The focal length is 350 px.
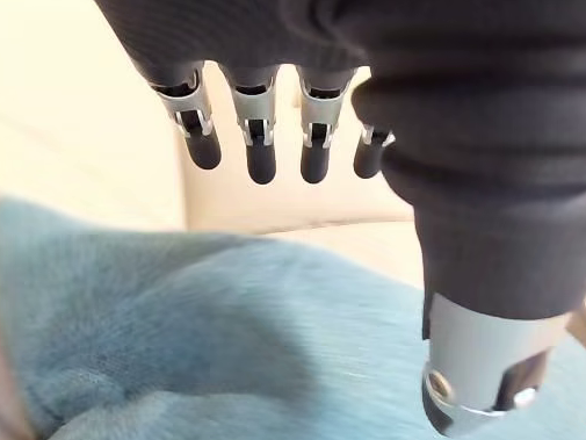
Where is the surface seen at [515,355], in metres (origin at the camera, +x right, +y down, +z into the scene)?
(0.044, 0.027, 0.065)

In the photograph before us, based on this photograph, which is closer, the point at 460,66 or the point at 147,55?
the point at 460,66

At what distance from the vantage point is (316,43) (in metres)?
0.08

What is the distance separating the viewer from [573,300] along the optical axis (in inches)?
2.31

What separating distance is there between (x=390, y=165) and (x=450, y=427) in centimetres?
7.1

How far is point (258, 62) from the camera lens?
3.56 inches

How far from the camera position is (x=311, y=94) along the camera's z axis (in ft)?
0.46

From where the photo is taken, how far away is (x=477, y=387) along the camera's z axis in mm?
72

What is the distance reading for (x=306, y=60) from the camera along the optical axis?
0.289 feet

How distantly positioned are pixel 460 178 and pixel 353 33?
0.03 metres

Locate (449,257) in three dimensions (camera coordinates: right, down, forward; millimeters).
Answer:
(29, 7, 62)

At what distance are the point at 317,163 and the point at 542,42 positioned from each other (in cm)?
14.0

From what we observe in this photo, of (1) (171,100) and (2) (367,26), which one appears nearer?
(2) (367,26)

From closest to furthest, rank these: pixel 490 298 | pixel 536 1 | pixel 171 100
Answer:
pixel 536 1 → pixel 490 298 → pixel 171 100

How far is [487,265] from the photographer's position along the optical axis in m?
0.06

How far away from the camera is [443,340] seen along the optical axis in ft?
0.24

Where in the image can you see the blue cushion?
(240,377)
